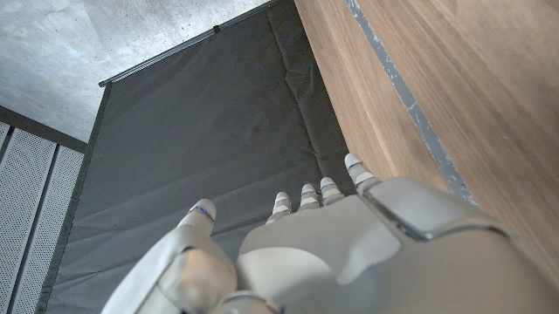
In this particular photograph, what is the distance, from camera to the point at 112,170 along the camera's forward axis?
0.636m

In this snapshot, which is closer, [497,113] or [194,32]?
[497,113]

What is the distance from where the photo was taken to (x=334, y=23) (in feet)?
1.161

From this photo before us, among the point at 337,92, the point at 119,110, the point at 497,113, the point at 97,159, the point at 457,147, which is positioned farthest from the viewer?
the point at 119,110

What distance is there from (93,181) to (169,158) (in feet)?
0.927

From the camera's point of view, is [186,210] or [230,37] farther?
[230,37]

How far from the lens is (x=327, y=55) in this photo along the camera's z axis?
0.450m

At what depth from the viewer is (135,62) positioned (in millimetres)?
941

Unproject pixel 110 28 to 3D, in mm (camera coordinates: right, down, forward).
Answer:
(-683, -510, 805)

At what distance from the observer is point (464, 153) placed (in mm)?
149

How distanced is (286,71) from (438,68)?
20.48 inches

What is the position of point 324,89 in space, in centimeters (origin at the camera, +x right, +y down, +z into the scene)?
(13.9, -19.0, 55.3)

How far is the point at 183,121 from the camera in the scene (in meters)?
0.648

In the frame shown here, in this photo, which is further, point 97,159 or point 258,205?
point 97,159

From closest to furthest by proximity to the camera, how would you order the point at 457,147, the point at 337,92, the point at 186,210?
the point at 457,147 < the point at 337,92 < the point at 186,210

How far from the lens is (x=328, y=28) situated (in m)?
0.392

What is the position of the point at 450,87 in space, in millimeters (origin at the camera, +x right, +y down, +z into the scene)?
(132, -52, 147)

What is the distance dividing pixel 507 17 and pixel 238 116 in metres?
0.548

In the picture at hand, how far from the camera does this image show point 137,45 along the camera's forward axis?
0.881m

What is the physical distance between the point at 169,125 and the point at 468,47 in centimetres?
72.0

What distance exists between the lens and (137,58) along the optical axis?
932mm

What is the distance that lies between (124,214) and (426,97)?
702mm

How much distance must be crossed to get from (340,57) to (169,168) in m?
0.527
